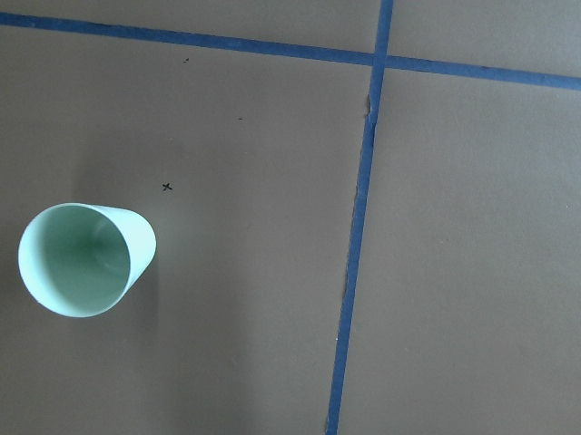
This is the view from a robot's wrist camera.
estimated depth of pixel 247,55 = 34.6 cm
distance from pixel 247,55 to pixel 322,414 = 31.7 cm
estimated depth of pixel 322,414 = 37.3 cm
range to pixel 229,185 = 35.5 cm
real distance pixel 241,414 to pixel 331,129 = 26.2 cm
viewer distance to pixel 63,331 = 36.4 cm
